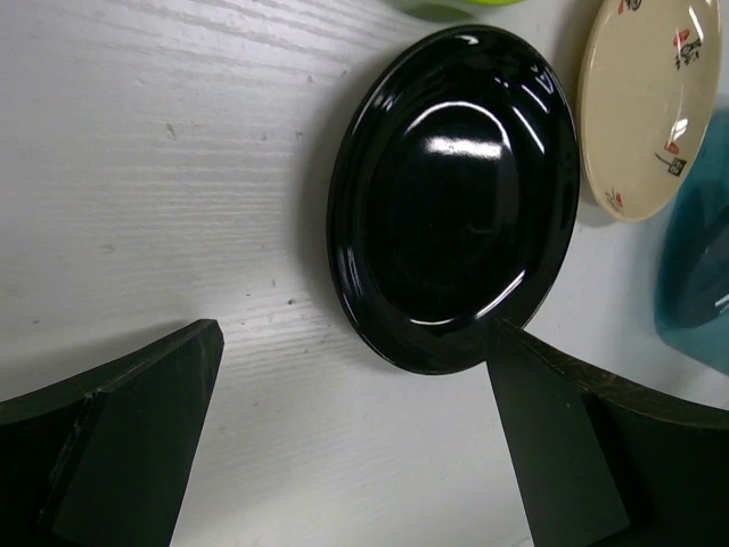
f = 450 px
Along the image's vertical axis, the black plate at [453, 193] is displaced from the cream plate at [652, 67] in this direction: down.
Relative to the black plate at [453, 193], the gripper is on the left.
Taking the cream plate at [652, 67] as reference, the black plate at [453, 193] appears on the left side in the photo.
